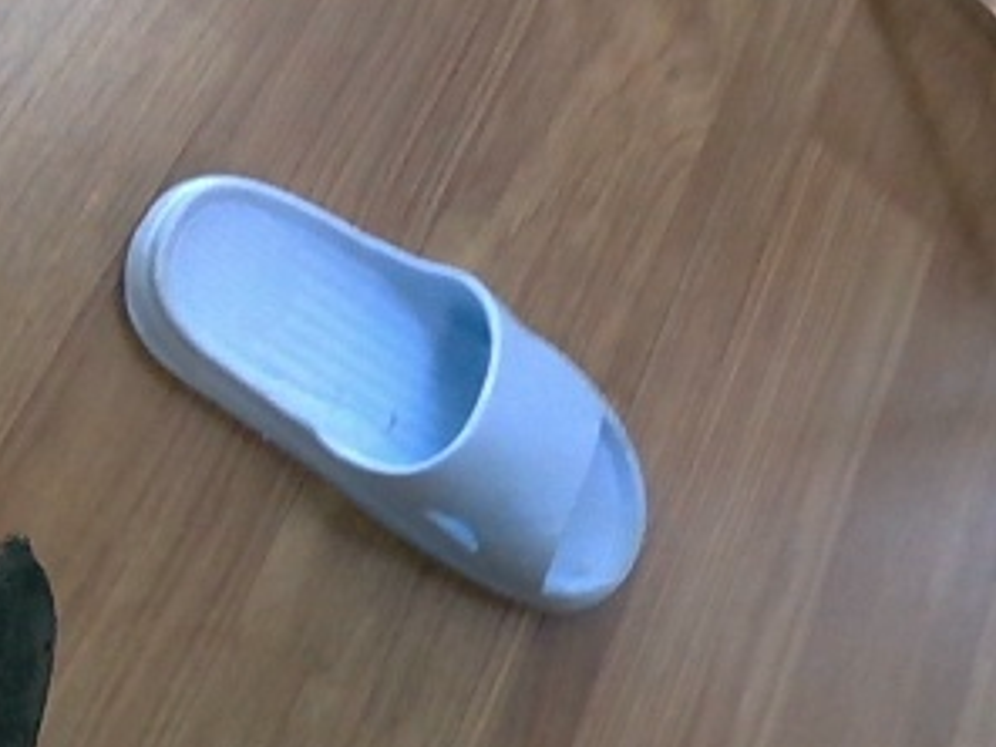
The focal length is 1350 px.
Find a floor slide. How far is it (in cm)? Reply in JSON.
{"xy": [385, 388], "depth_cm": 53.5}
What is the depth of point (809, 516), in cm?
65.2
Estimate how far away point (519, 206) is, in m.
0.598
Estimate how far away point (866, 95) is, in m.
0.726
